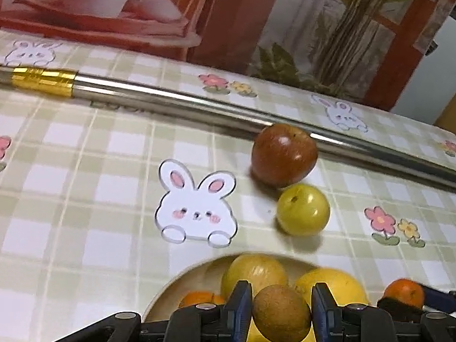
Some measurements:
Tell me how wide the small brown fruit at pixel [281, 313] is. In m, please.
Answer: 0.020m.
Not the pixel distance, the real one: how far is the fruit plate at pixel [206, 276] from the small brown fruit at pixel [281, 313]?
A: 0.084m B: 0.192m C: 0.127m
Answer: C
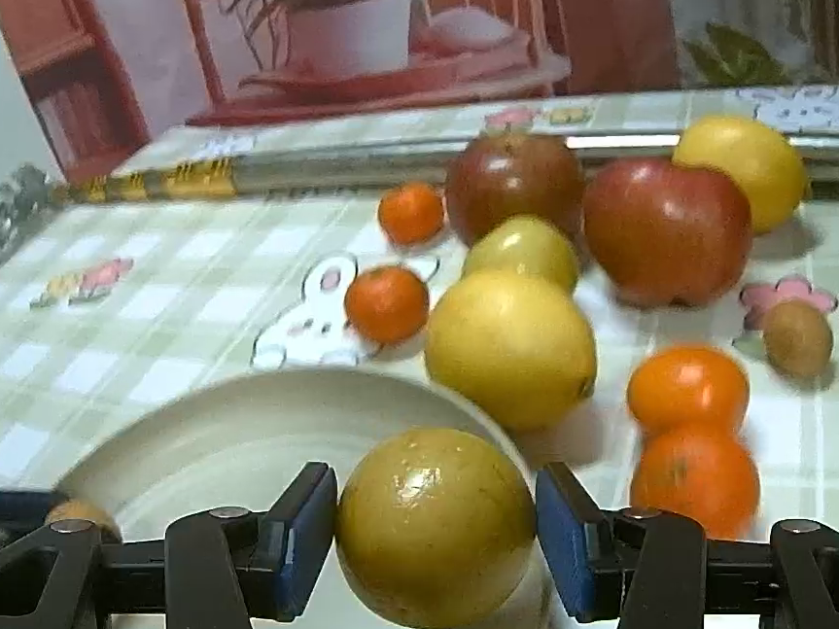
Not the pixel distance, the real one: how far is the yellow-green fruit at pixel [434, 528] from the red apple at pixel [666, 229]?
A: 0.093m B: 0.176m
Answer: B
